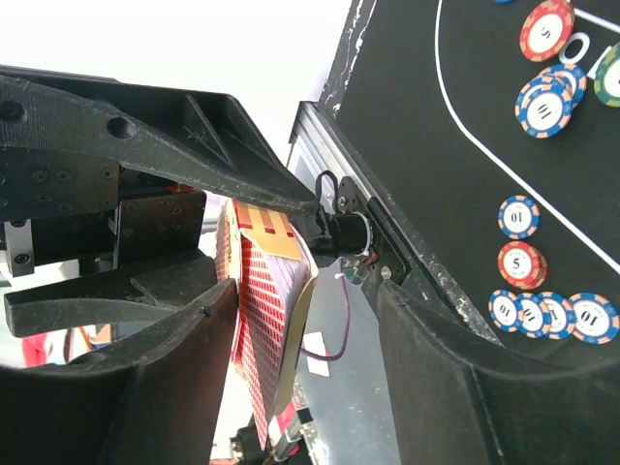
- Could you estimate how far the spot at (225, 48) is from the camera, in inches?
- 23.9 in
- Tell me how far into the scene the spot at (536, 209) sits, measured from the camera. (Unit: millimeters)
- 330 mm
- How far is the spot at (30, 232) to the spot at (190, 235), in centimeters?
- 7.9 cm
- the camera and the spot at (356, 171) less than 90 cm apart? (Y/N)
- Y
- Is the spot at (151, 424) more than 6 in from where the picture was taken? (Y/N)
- N
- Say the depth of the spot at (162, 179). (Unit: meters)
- 0.206 m
